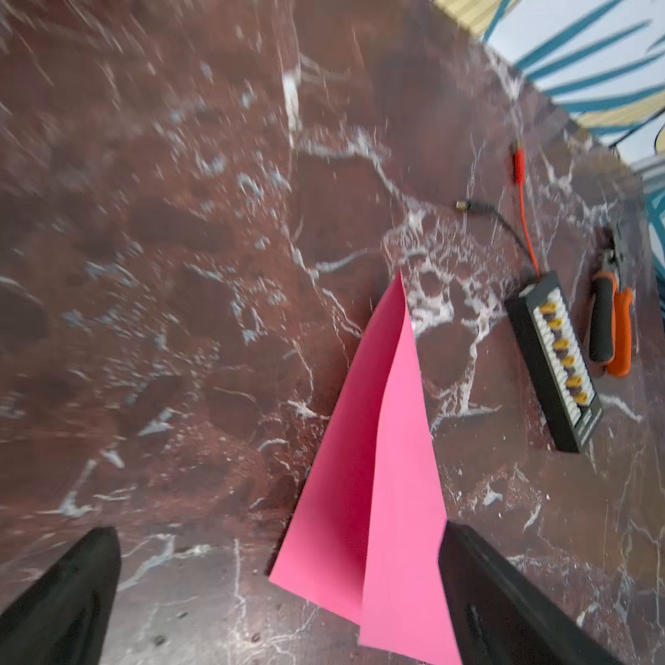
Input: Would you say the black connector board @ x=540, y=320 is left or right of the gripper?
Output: right
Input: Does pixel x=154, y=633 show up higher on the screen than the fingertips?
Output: no
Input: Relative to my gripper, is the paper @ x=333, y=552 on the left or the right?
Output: right
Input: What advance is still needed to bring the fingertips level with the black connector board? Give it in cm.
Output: 23.0
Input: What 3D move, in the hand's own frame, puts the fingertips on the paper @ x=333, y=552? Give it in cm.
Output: right 3.0, down 10.6, forward 6.8
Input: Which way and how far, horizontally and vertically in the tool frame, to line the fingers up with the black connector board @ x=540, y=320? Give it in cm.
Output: right 22.8, down 5.0
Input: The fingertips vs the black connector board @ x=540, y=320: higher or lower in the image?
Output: lower
